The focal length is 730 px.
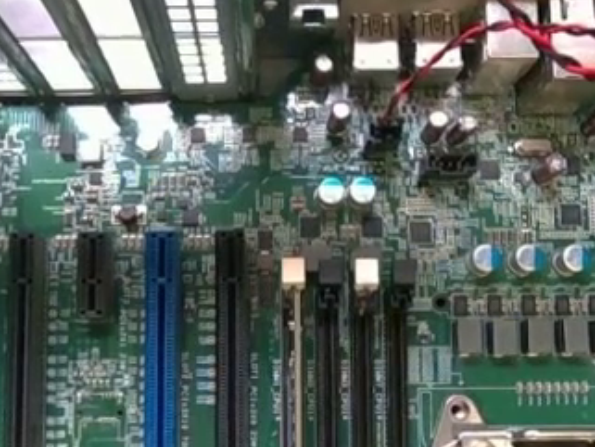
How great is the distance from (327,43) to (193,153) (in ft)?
0.172

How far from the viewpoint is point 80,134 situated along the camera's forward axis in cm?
22.9

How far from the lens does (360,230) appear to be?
22.6cm

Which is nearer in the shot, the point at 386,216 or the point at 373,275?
the point at 373,275

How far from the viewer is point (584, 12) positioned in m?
0.210

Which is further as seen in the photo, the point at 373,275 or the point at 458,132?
the point at 458,132

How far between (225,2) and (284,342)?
0.317ft

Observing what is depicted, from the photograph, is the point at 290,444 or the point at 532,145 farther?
the point at 532,145

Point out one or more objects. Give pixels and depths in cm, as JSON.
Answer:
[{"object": "ram", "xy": [299, 434], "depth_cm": 20.7}]

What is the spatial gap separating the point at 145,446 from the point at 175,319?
3.8 centimetres

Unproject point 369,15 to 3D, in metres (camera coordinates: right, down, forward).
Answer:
(0.021, -0.060, 0.222)

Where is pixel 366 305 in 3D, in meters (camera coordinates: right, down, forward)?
(0.020, 0.024, 0.212)

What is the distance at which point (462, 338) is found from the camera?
21.7 centimetres

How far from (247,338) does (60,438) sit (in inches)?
2.51

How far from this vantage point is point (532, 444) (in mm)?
214

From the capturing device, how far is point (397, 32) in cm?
22.4

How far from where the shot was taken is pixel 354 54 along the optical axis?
0.221 m

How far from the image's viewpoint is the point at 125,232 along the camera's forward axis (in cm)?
22.3
